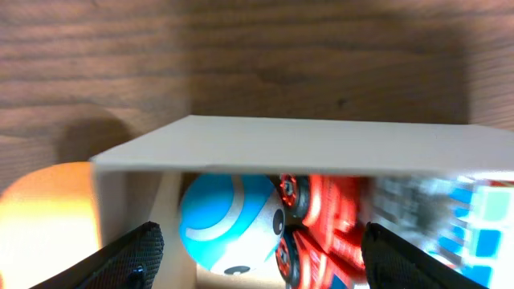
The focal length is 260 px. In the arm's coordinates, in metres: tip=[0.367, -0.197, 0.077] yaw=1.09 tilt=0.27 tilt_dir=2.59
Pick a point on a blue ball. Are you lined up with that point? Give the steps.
Blue ball: pixel (233, 217)
Spot straight below the gripper: (255, 209)
Error right in the image ~ -0.011 m
Error up in the image ~ -0.003 m
Image right, in the arm's axes = (cos(yaw), sin(yaw)) = (cos(1.09), sin(1.09)) = (0.462, 0.887)
Image up, in the arm's axes = (-sin(yaw), cos(yaw)) = (-0.887, 0.462)
Move = error right * image right + error up * image up = -0.011 * (0.462, 0.887) + (-0.003) * (-0.887, 0.462) = (-0.002, -0.011) m
Goal = tip + move = (0.367, -0.197) + (-0.002, -0.011) = (0.365, -0.208) m
Distance to move = sqrt((-0.002)**2 + (-0.011)**2) = 0.011 m
Lined up (within 0.02 m)? 0.011 < 0.02, so yes
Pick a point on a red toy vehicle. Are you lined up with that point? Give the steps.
Red toy vehicle: pixel (320, 203)
Spot straight below the gripper: (255, 209)
Error right in the image ~ 0.033 m
Error up in the image ~ -0.003 m
Image right, in the arm's axes = (cos(yaw), sin(yaw)) = (cos(1.09), sin(1.09)) = (0.462, 0.887)
Image up, in the arm's axes = (-sin(yaw), cos(yaw)) = (-0.887, 0.462)
Move = error right * image right + error up * image up = 0.033 * (0.462, 0.887) + (-0.003) * (-0.887, 0.462) = (0.018, 0.028) m
Goal = tip + move = (0.367, -0.197) + (0.018, 0.028) = (0.385, -0.169) m
Distance to move = sqrt(0.018**2 + 0.028**2) = 0.033 m
Lined up (within 0.02 m)? 0.033 >= 0.02, so no
